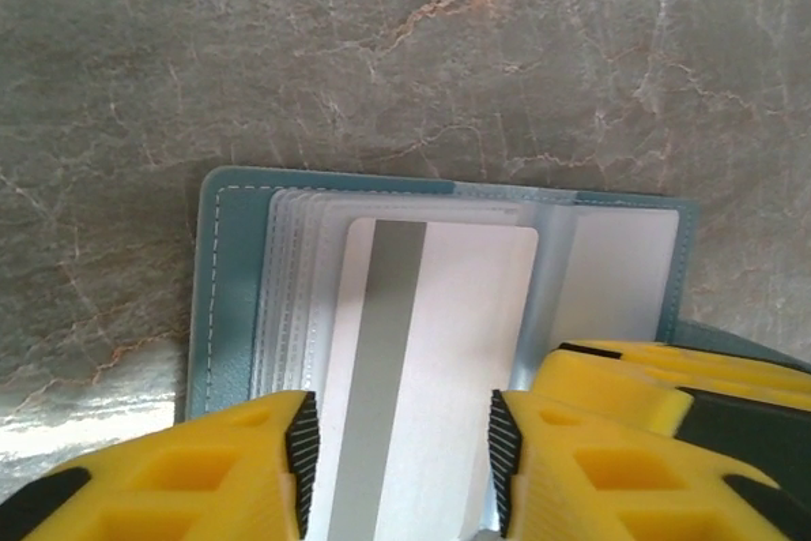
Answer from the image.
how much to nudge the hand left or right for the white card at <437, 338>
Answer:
right 0.008m
